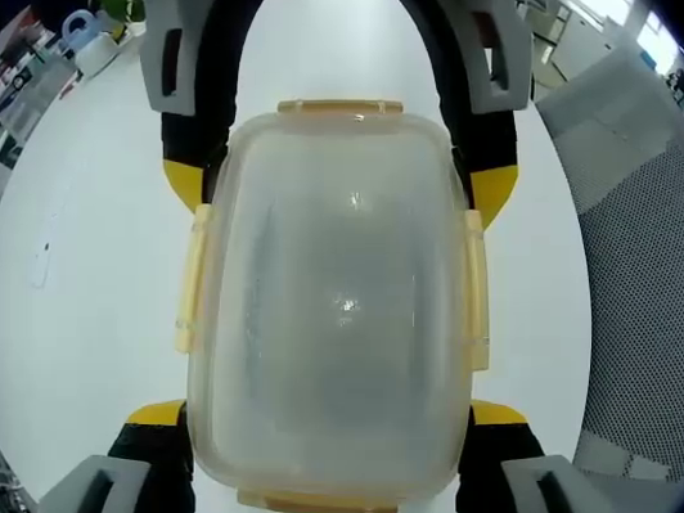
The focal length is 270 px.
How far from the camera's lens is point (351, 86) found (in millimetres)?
222

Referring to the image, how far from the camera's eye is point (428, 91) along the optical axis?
219 millimetres

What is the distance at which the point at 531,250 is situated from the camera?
16.8cm

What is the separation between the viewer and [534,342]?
148mm

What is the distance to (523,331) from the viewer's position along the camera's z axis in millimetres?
151

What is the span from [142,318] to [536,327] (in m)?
0.29

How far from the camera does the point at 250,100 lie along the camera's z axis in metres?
0.22

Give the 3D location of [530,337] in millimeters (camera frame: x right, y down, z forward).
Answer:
(131, 53, 150)

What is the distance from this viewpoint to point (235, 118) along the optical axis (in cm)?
21.8

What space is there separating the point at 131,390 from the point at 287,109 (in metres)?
0.23

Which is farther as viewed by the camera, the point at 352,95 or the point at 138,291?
the point at 352,95

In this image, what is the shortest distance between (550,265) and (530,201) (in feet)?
0.18

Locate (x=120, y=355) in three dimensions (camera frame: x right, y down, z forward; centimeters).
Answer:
(-18.2, 7.6, 15.7)

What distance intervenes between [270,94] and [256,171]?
157 mm

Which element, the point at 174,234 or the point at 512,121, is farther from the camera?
the point at 174,234

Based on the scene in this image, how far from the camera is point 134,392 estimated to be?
147 mm

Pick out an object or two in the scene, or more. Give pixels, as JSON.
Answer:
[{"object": "grey mesh panel", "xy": [653, 288]}]

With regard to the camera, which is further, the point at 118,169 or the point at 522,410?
the point at 118,169
